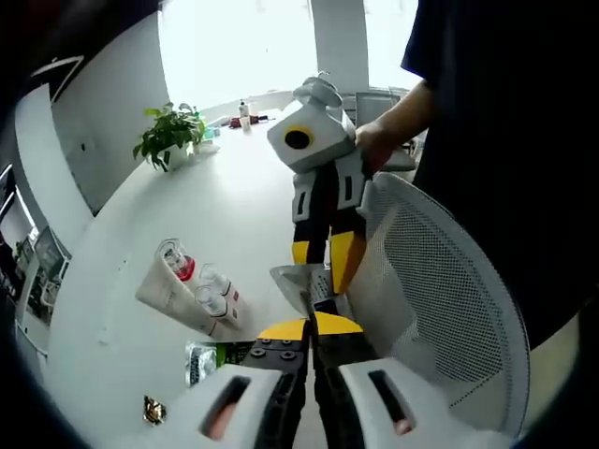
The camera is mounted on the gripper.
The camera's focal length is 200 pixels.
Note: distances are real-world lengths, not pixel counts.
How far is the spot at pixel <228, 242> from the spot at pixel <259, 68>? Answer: 2178 mm.
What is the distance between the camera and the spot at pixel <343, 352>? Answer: 67 mm.
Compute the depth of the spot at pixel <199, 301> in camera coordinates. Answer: 207 mm.
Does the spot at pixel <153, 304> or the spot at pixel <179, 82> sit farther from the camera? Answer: The spot at pixel <179, 82>.
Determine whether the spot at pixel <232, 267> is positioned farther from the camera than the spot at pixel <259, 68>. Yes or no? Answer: No.
